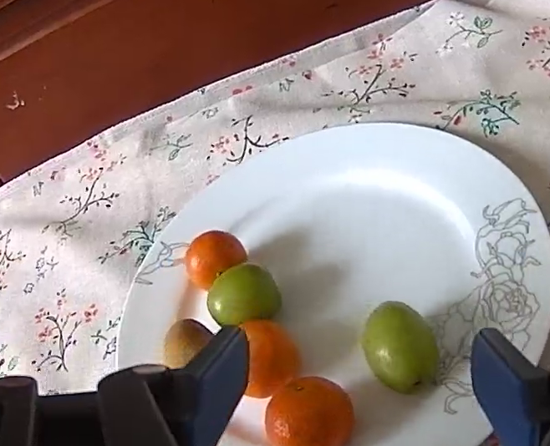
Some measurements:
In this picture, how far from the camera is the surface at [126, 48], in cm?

39.0 cm.

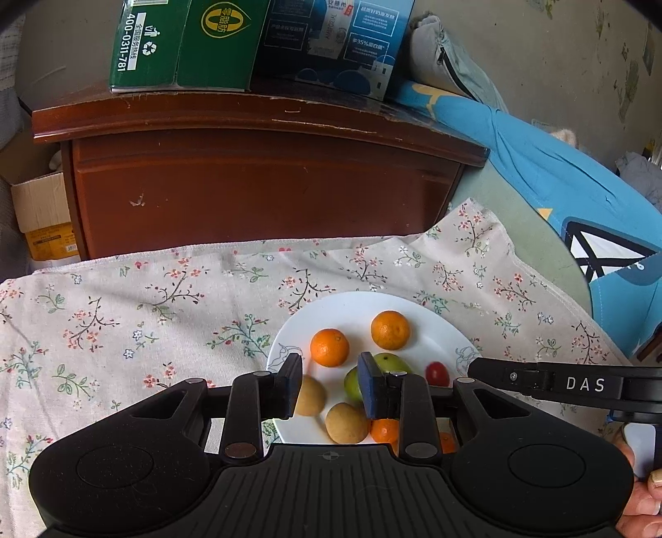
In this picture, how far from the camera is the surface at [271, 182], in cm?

27.4 cm.

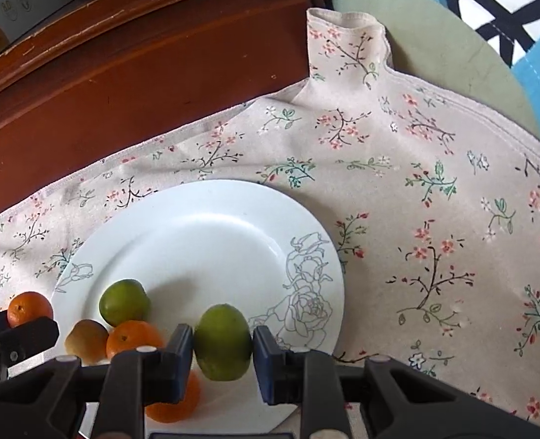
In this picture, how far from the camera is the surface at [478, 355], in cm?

16.3 cm.

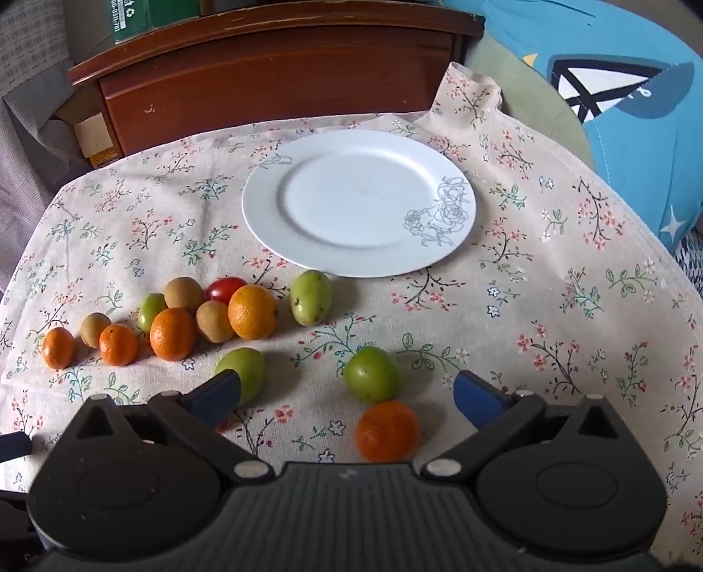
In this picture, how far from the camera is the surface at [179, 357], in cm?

18.3 cm.

